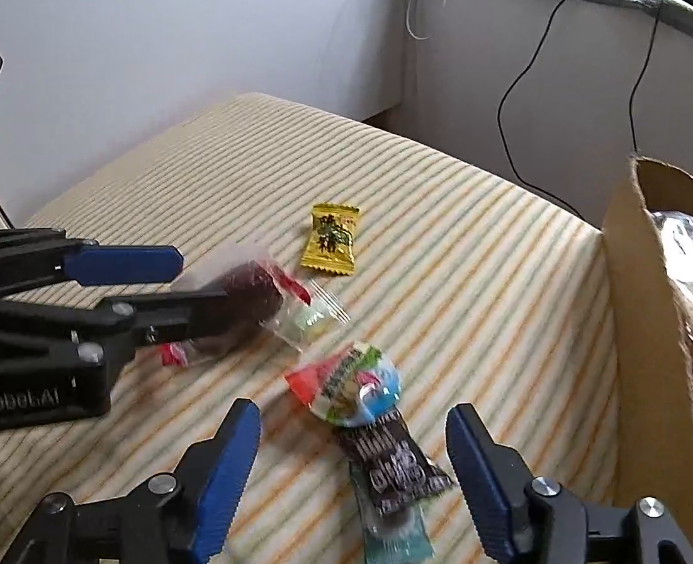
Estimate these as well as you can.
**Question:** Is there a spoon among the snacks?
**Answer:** No, there is no spoon among the snacks.

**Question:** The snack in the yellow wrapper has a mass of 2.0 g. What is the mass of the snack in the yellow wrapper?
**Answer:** The snack in the yellow wrapper has a mass of 2.0 g.

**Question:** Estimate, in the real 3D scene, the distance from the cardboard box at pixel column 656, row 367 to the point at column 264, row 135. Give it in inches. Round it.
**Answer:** 13 inches

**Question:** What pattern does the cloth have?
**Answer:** Stripes

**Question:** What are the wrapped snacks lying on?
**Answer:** A cloth-covered surface

